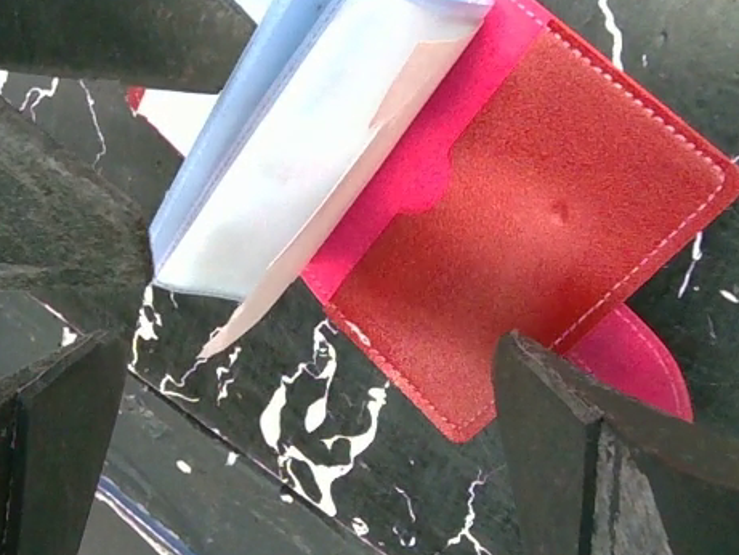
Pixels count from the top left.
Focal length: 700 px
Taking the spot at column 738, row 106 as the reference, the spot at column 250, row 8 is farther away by thirty-nine millimetres.
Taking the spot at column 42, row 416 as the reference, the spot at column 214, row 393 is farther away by one hundred fifty-four millimetres.
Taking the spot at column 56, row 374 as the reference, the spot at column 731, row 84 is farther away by forty-one millimetres.
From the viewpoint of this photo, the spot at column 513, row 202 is one hundred seventy-six millimetres away.
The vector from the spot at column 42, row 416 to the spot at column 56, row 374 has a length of ten millimetres.
